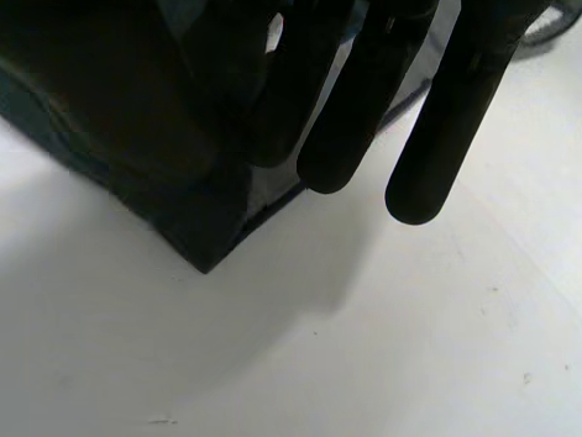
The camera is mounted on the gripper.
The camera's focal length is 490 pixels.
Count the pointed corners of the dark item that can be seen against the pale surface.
One pointed corner can be seen.

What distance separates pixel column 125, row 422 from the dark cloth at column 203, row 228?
58 mm

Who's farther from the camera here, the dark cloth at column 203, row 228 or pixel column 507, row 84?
pixel column 507, row 84

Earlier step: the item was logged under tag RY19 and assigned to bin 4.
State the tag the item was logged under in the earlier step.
The item was logged under tag RY19.

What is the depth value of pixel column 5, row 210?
130 mm

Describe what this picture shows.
Black, round-tipped gripper fingers reach over a dark item with a dark edge, which lies on a pale surface with a few small marks.

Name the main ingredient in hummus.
Chickpeas

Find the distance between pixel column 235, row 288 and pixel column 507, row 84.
222 mm

